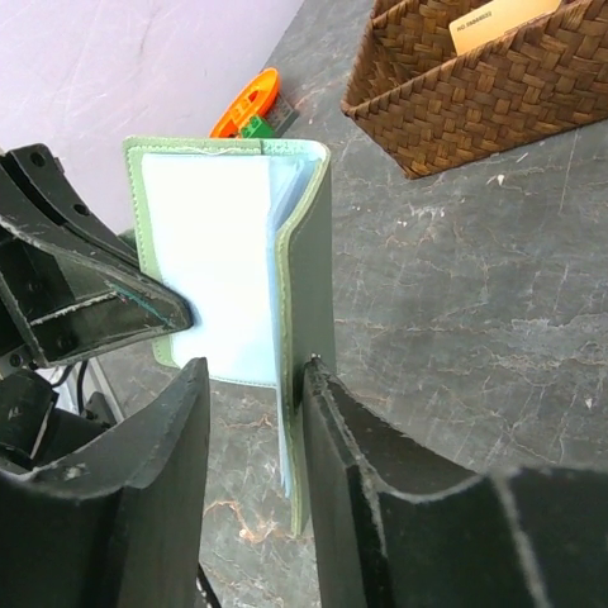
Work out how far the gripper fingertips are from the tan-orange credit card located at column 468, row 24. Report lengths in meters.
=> 0.337 m
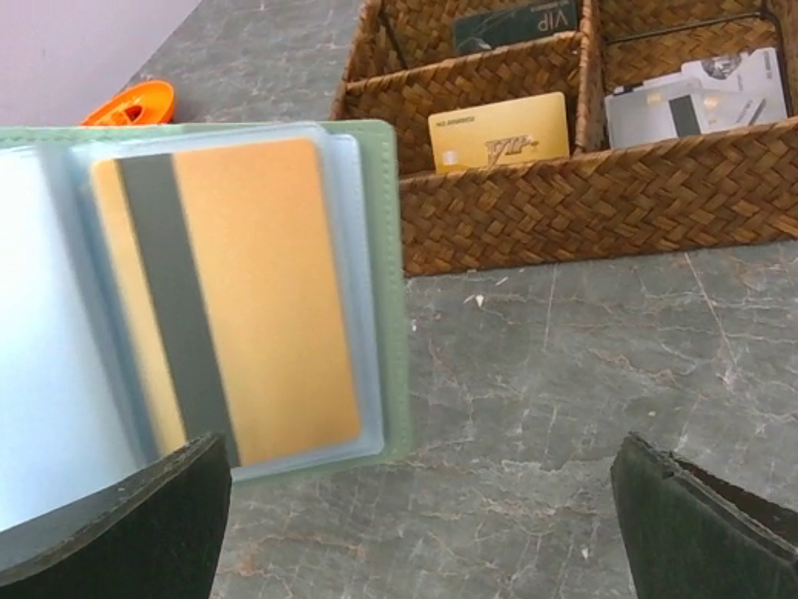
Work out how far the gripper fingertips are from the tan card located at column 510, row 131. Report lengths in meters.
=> 0.307 m
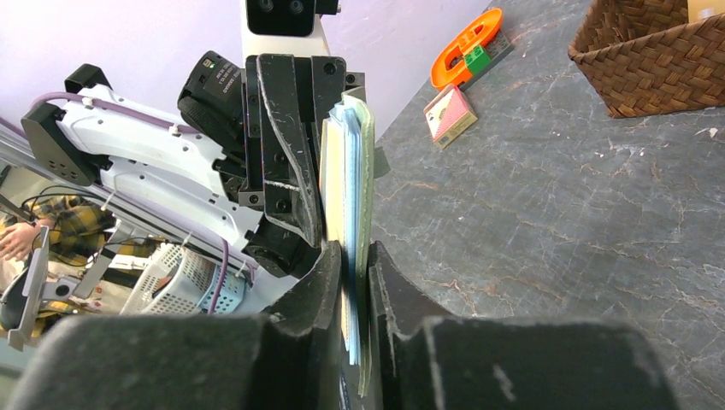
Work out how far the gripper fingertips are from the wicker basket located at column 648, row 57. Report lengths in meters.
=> 0.262 m
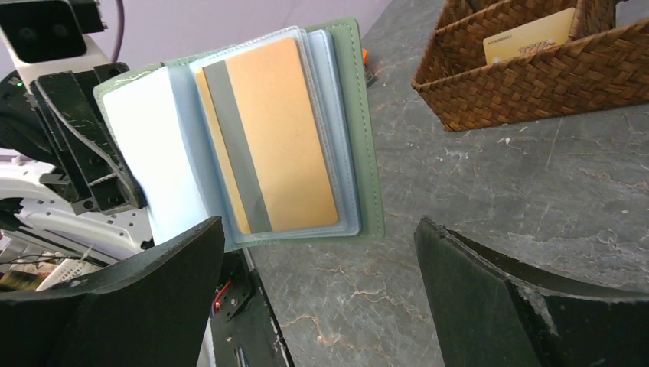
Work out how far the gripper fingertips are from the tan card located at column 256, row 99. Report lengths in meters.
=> 0.061 m
